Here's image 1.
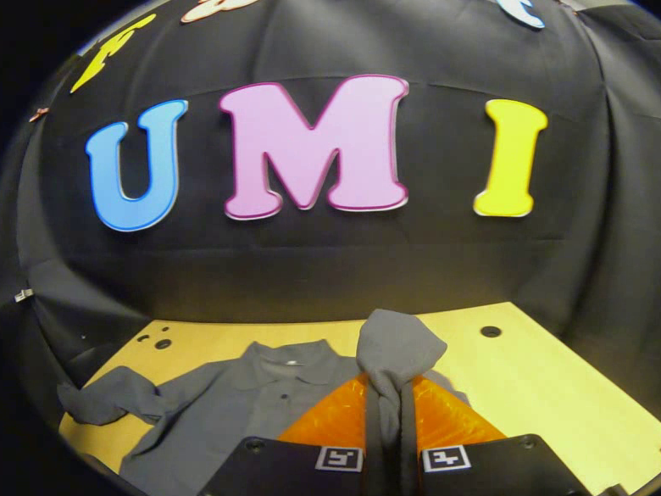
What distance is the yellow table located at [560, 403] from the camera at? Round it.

Somewhere near 24 centimetres.

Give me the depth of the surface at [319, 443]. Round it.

That's 7 centimetres.

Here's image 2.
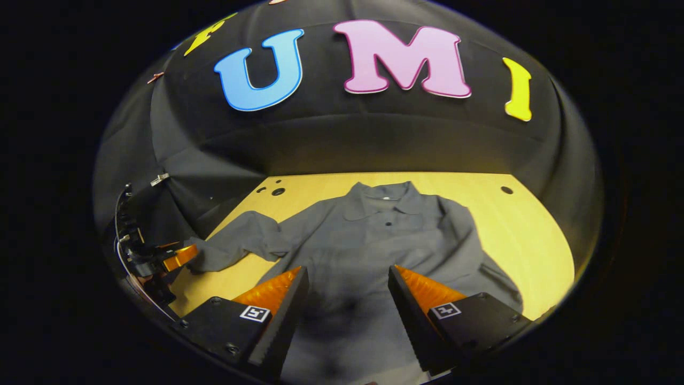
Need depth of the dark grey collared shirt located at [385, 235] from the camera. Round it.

I'd estimate 36 centimetres.

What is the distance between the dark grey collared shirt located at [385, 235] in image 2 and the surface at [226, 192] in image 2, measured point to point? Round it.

Estimated: 70 centimetres.

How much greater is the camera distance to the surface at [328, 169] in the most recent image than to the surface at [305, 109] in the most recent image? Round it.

Roughly 20 centimetres.

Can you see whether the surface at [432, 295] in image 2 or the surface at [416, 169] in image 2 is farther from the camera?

the surface at [416, 169] in image 2

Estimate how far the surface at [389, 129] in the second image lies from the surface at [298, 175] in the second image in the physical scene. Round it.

The distance is about 41 centimetres.

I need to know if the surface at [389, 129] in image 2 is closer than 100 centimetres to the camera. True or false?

true

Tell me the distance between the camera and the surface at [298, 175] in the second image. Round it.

Estimated at 69 centimetres.

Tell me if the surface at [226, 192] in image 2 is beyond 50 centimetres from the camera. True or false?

true

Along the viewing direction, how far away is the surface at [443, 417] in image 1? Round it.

8 centimetres, roughly.

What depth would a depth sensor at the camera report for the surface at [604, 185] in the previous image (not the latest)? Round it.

44 centimetres.

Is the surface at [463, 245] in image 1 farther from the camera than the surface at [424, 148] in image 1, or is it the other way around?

The surface at [463, 245] in image 1, by depth.

